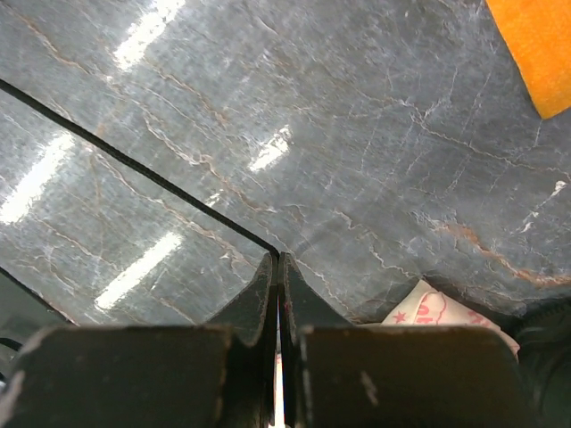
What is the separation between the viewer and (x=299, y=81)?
17.1 cm

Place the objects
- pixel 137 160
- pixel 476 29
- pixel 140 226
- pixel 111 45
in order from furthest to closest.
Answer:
1. pixel 140 226
2. pixel 137 160
3. pixel 111 45
4. pixel 476 29

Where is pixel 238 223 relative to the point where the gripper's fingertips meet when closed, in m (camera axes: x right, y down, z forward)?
(-0.026, -0.016, 0.063)

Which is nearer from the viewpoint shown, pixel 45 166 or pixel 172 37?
pixel 172 37

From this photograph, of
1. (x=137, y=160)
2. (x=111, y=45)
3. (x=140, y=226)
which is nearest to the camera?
(x=111, y=45)

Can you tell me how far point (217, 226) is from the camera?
0.215m

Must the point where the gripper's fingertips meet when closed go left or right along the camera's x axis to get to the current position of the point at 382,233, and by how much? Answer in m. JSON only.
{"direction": "right", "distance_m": 0.059}

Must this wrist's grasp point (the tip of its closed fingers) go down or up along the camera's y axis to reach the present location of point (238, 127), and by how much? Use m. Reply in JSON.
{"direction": "up", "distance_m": 0.067}

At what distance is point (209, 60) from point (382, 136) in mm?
94

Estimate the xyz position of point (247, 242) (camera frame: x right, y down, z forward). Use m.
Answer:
(-0.023, 0.018, 0.218)

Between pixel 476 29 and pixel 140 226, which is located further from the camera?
pixel 140 226

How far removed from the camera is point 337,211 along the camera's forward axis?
0.199 m

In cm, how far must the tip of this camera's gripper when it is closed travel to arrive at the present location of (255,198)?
6.3

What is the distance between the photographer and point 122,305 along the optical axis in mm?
259

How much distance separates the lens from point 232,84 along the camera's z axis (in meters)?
0.175

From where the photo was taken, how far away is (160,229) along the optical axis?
0.222 m

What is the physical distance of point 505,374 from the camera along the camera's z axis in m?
0.032

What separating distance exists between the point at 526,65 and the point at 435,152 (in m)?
0.051

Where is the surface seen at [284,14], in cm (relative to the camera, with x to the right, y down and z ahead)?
(0.0, -9.1, 15.8)

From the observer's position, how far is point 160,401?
30mm

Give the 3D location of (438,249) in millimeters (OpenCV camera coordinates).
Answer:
(89, 20, 201)

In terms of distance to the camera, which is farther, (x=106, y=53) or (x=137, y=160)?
(x=137, y=160)

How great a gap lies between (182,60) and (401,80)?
10.8 cm

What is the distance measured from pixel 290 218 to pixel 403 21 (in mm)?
113

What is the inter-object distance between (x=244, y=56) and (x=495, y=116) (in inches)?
4.88

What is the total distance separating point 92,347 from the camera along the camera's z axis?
33 millimetres

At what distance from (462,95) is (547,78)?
0.034 metres
